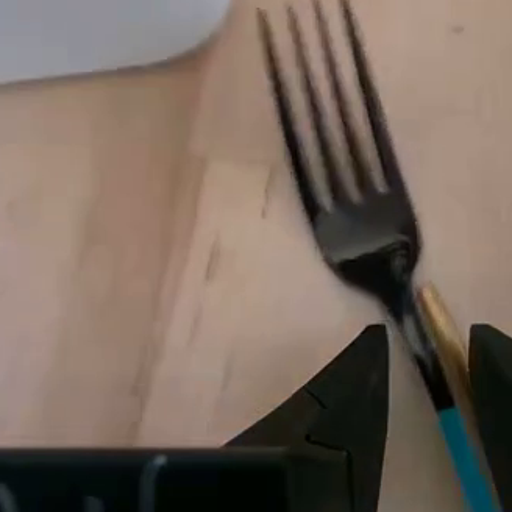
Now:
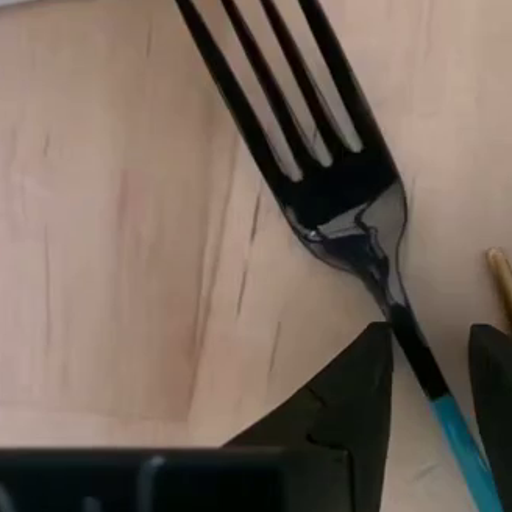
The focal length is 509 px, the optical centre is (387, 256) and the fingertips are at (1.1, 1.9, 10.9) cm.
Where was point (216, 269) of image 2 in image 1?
[170, 310]
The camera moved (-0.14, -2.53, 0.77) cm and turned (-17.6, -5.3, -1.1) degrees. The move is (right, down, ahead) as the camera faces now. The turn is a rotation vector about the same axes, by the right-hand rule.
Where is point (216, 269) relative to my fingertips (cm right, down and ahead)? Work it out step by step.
In image 1: (170, 310)
Lens distortion: small
Corrected for the turn = (170, 310) rotated by (17.6, 5.3, 1.1) degrees = (222, 149)
Disparity in y = 149 - 269 = -120 px
Pixels from centre = 149 - 256 = -107 px
Depth = (focal length * move down - pixels from centre * move ahead) / disparity = (509 * (-2.53) - (-107) * 0.77) / (-120) = (-1287.77 - (-82.39)) / (-120) = -1205.38 / (-120) = 10.0 cm
Right of the camera = (x - centre x) * depth / focal length = (216 - 387) * 10.0 / 509 = -3.4 cm
Down from the camera = (y - centre y) * depth / focal length = (269 - 256) * 10.0 / 509 = 0.3 cm
Offset = (right, down, depth) - fingertips = (-3.4, 0.3, 10.0) - (1.1, 1.9, 10.9) = (-4.5, -1.6, -0.9) cm
Between the fingers? maybe
